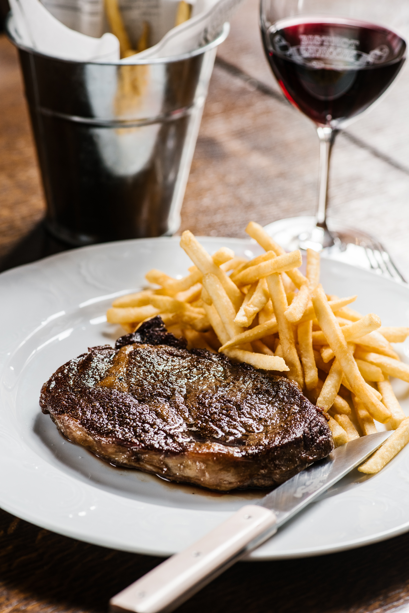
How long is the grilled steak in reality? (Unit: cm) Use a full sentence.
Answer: The length of the grilled steak is about 15.2 cm.
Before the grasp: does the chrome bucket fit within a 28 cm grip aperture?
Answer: yep
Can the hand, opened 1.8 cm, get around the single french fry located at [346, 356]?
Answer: yep
